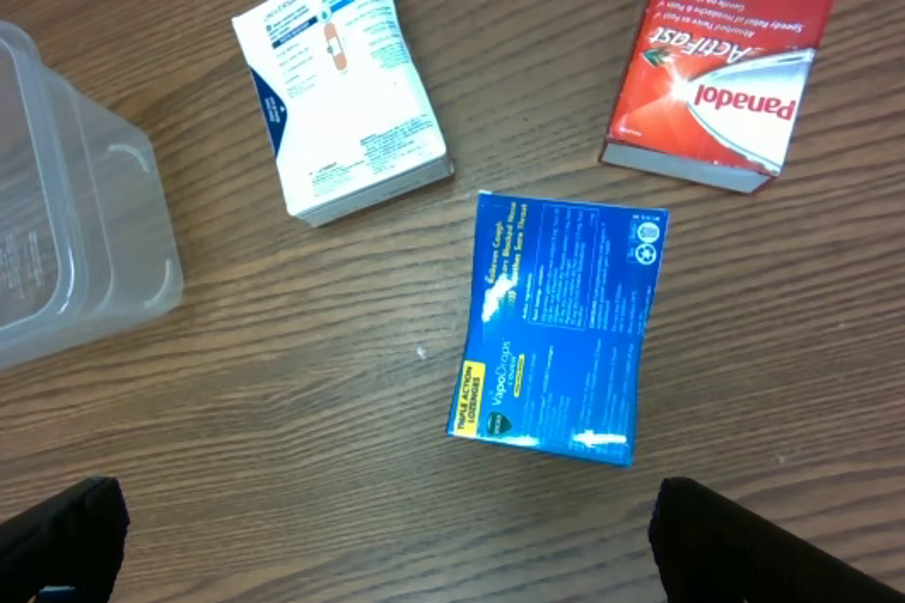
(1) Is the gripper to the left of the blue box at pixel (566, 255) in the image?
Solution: Yes
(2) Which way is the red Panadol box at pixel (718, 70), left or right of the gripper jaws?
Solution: Right
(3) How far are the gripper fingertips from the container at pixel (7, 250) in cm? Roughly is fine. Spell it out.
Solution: Thirty-five centimetres
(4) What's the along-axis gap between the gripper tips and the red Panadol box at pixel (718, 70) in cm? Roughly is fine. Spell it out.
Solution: Eighteen centimetres
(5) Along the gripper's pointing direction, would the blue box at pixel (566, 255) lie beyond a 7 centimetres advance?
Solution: Yes
